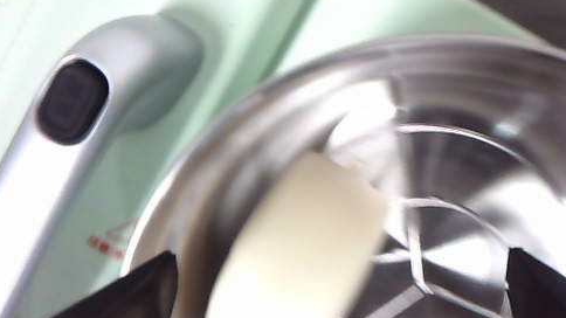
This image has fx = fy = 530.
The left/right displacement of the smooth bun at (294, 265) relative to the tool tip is 1.3 centimeters to the left.
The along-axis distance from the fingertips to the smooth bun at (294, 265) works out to 0.9 centimeters.
